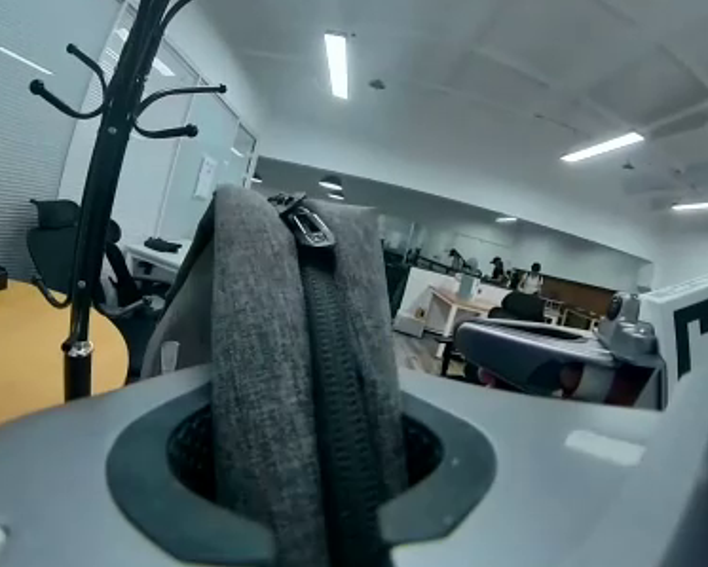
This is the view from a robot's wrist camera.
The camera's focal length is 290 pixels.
[request] What's the camera depth reading for the backpack at (287, 387) in m?
[reply] Maybe 0.08 m.
[request] What's the camera depth reading for the surface at (105, 222) in m?
[reply] Maybe 0.32 m.
[request] What's the camera depth reading for the surface at (120, 186) in m?
[reply] Maybe 1.46 m.
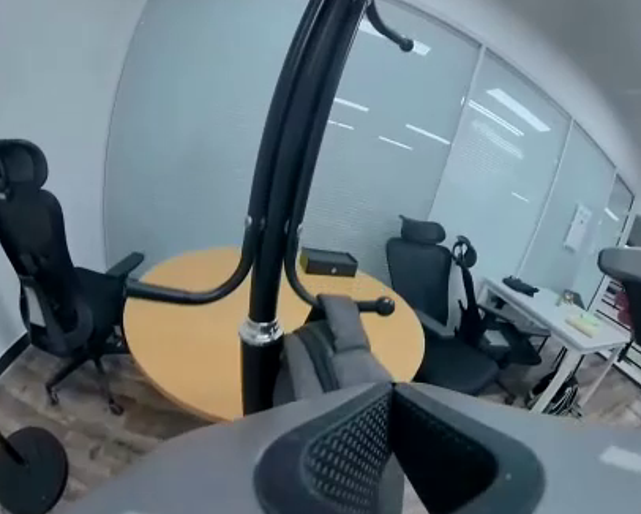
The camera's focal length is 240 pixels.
[request] What's the camera depth reading for the small black box at (329, 263) in m?
[reply] Maybe 1.04 m.
[request] What's the camera depth reading for the surface at (313, 264) in m?
[reply] Maybe 1.02 m.
[request] What's the camera depth reading for the surface at (386, 220) in m?
[reply] Maybe 1.44 m.
